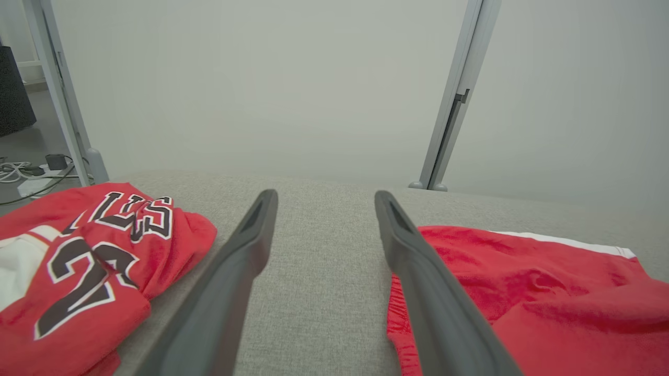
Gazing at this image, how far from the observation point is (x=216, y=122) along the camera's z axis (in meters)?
0.66

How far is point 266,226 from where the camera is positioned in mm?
88

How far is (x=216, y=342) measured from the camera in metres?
0.06

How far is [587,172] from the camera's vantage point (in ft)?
2.25

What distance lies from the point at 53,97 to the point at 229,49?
600mm

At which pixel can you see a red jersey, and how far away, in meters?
[89,251], 0.183 meters

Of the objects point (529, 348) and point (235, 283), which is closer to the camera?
point (235, 283)

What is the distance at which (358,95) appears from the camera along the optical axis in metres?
0.62

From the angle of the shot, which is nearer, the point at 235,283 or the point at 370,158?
the point at 235,283

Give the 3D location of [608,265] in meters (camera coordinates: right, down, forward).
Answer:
(0.294, 0.090, 0.264)

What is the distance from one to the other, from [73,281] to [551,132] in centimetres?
89.6

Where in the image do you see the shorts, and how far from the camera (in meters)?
(522, 292), 0.210 meters

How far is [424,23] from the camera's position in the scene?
54.6 cm

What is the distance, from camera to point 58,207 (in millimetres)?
234

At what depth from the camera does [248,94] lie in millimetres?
626

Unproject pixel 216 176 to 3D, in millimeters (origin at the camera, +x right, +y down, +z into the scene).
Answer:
(-195, -8, 415)

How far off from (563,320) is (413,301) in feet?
0.61

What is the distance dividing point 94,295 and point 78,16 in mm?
750
